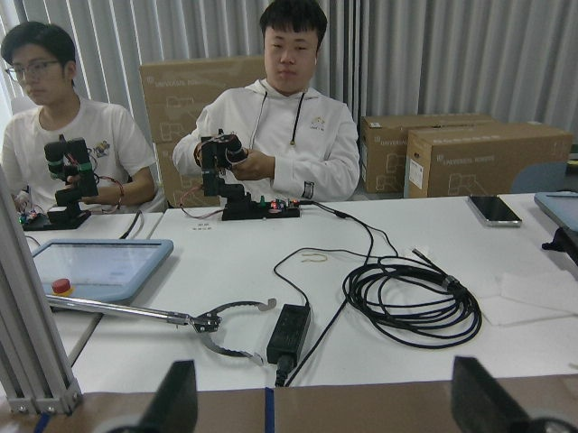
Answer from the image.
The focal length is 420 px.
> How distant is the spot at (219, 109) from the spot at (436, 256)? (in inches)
roughly 34.8 inches
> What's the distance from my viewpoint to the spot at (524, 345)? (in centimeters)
roughly 62.0 centimeters
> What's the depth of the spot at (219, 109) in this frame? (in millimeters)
roughly 1402 millimeters
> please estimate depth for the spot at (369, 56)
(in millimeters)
roughly 2988 millimeters
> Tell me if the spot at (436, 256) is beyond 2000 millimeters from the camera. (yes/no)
no
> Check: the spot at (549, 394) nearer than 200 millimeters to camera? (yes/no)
no
